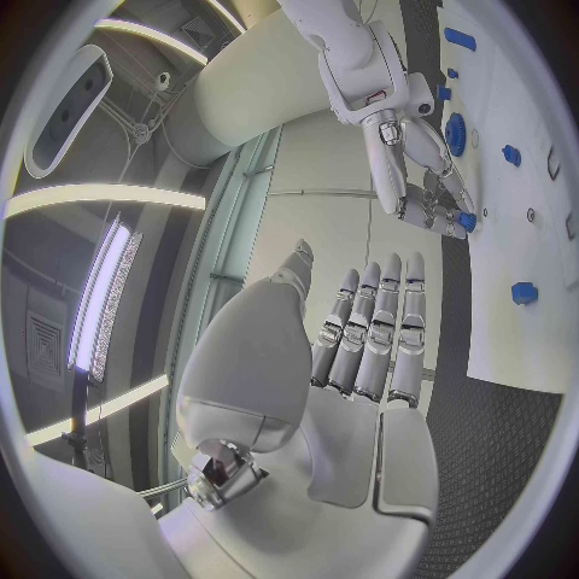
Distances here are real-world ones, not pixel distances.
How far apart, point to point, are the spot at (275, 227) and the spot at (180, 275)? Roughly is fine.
About 4 ft.
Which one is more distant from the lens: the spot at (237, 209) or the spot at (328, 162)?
The spot at (237, 209).
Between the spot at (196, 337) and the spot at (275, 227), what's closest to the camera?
The spot at (275, 227).
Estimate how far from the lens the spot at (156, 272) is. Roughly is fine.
About 4 ft.
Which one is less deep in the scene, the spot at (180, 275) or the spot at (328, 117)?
The spot at (328, 117).
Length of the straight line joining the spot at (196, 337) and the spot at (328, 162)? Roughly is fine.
About 7 ft.
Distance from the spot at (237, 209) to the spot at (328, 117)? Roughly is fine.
About 5 ft.
